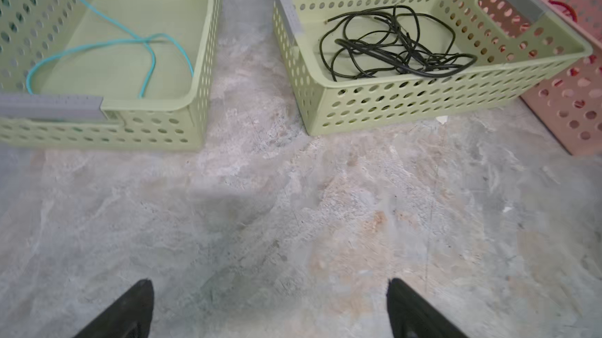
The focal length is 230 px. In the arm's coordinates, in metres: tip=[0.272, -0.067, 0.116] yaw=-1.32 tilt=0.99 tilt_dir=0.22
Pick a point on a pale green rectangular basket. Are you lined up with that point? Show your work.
Pale green rectangular basket: pixel (25, 18)
Spot straight below the gripper: (262, 294)
Gap right in the picture ≈ -0.258 m
Gap up in the picture ≈ 0.243 m
Picture right, in the arm's axes = (cos(yaw), sin(yaw)) = (cos(-1.32), sin(-1.32)) = (0.248, -0.969)
Picture up, in the arm's axes = (-sin(yaw), cos(yaw)) = (0.969, 0.248)
Move = gap right * picture right + gap up * picture up = -0.258 * (0.248, -0.969) + 0.243 * (0.969, 0.248) = (0.171, 0.310) m
Goal = tip + move = (0.272, -0.067) + (0.171, 0.310) = (0.443, 0.243) m
Distance to move = sqrt(0.171^2 + 0.310^2) = 0.354 m
Lined up (within 0.02 m)? 0.354 >= 0.02, so no
